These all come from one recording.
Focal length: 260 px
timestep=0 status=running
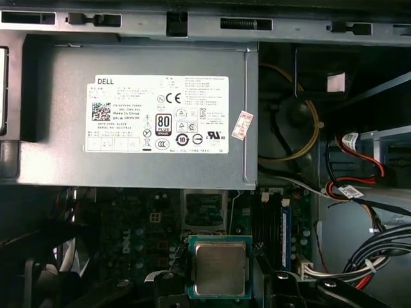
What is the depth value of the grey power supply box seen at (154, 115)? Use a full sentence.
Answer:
Measured from the camera, the grey power supply box seen at (154, 115) is 139 mm away.
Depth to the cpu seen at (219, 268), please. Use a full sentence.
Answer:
The camera sees the cpu seen at (219, 268) at a depth of 147 mm.
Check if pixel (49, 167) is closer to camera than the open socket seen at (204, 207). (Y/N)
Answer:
Y
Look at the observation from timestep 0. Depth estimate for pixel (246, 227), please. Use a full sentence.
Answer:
Seen from the camera, pixel (246, 227) lies at a depth of 278 mm.
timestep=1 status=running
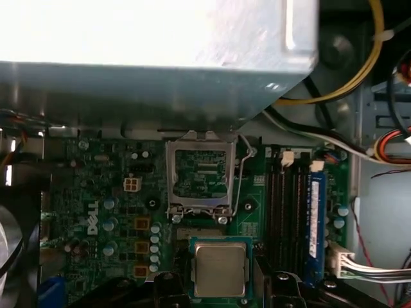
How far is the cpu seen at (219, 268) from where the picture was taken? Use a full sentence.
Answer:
From the lens, the cpu seen at (219, 268) is about 146 mm away.
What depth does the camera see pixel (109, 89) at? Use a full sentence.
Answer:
Seen from the camera, pixel (109, 89) lies at a depth of 82 mm.
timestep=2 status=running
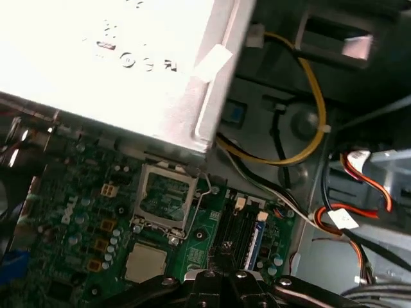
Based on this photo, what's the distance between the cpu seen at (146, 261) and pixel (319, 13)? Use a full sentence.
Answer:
The segment joining the cpu seen at (146, 261) and pixel (319, 13) has a length of 216 mm.
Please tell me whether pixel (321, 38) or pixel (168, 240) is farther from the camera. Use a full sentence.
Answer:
Given pixel (321, 38) and pixel (168, 240), the farther one from the lens is pixel (168, 240).
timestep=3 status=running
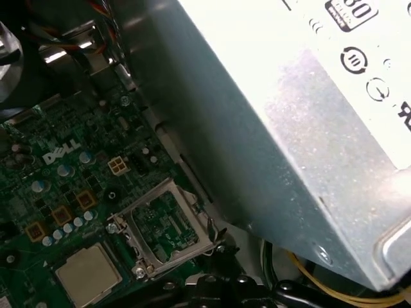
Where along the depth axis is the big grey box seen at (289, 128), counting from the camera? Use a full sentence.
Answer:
Along the camera's viewing axis, the big grey box seen at (289, 128) is 52 mm out.
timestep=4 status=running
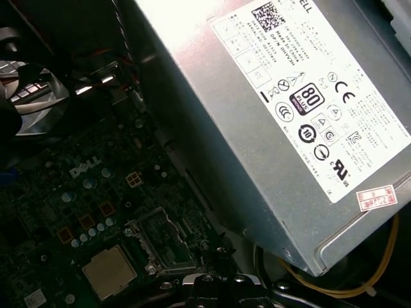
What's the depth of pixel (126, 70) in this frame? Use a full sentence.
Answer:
The scene depth at pixel (126, 70) is 190 mm.
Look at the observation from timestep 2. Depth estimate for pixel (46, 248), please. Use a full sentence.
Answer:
The z-distance from the camera to pixel (46, 248) is 229 mm.
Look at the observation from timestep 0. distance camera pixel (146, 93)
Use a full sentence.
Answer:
By my estimate, pixel (146, 93) is 139 mm from the camera.
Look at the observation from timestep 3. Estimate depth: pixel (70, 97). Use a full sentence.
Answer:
The z-distance from the camera to pixel (70, 97) is 160 mm.
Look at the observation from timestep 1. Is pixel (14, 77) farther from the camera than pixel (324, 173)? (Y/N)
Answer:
N
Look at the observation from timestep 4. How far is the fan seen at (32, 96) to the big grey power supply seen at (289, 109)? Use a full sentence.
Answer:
As the crow flies, the fan seen at (32, 96) to the big grey power supply seen at (289, 109) is 159 mm.
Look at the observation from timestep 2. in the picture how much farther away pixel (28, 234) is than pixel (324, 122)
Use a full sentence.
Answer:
Measured from the camera, pixel (28, 234) sits behind pixel (324, 122) by 54 mm.
